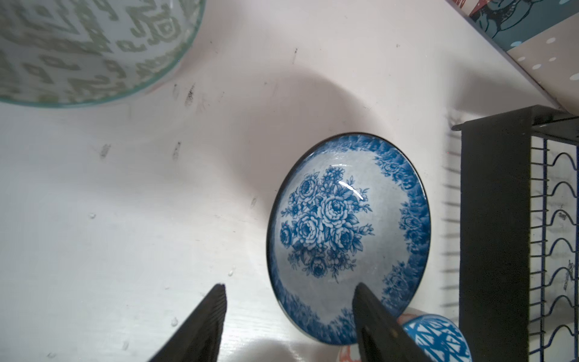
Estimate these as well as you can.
| the grey-green patterned bowl @ (85, 52) distance (gripper tips) | 0.169 meters |
| the blue-white bowl @ (348, 229) L/R of the fingertips | right |
| forward gap from the gripper tips along the tool axis to the blue-white bowl @ (348, 229) | 0.073 meters |
